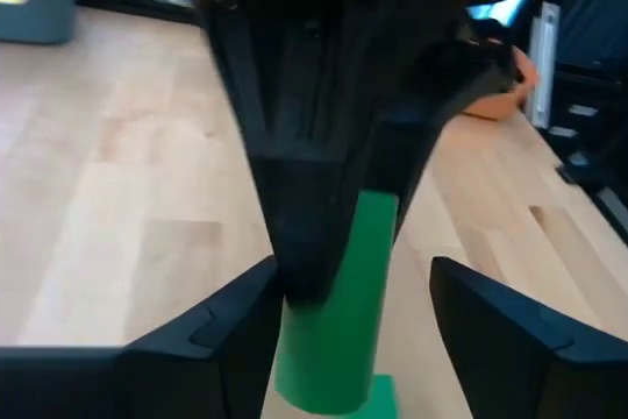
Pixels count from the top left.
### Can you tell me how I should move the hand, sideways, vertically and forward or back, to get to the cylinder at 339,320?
0.6 centimeters left, 0.4 centimeters down and 1.4 centimeters back

